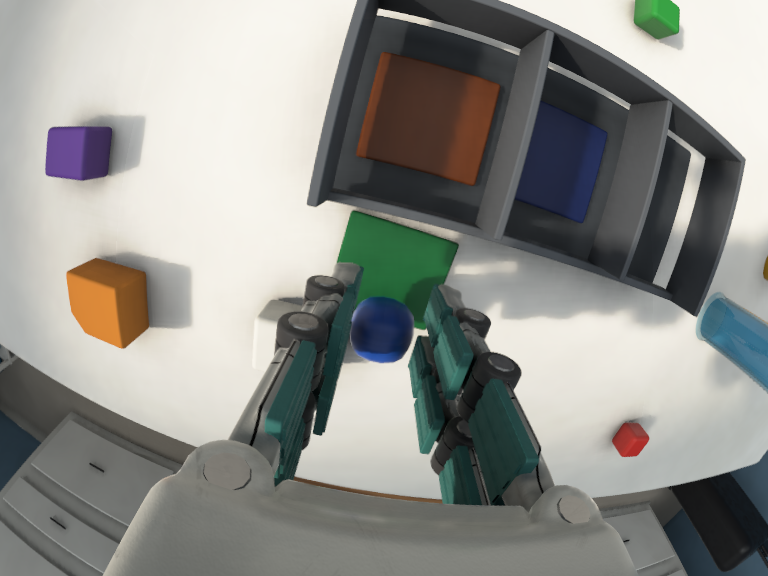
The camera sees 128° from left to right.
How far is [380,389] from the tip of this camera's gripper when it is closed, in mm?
111

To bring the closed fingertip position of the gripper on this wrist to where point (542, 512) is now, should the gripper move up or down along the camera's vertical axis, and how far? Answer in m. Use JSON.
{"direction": "down", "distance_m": 0.018}

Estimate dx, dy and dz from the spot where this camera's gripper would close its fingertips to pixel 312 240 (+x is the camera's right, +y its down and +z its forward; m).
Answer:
(-0.045, -0.052, 0.059)

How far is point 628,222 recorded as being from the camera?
0.473 feet

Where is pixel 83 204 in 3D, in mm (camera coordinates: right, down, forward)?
(-241, -67, 194)

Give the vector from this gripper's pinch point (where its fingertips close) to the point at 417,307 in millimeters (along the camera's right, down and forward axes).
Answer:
(20, -10, 69)

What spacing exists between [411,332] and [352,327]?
3.0 centimetres

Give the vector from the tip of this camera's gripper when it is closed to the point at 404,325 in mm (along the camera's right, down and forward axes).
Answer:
(9, -4, 22)

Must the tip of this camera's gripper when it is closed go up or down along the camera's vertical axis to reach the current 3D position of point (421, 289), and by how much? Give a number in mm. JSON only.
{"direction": "up", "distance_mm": 22}

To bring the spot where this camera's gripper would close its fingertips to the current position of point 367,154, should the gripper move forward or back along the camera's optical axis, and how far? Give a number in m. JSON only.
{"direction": "forward", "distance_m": 0.027}

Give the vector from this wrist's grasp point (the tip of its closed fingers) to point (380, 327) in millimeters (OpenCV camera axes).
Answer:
(-3, -3, 19)

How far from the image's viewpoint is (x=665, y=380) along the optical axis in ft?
0.81

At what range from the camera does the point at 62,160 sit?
15.3 cm

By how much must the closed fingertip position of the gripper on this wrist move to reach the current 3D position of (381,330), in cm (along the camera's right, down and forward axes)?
(-0.3, -0.2, 1.9)

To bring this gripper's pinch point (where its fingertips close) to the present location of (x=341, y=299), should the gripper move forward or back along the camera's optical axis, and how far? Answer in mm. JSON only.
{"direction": "back", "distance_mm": 31}

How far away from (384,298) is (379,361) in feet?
0.11

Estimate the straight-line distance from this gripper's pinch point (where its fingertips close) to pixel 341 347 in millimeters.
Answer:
46

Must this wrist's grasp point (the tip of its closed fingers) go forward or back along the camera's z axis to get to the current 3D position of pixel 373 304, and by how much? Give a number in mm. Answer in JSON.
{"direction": "forward", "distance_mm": 27}

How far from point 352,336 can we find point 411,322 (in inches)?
1.23

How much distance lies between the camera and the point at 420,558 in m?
0.04
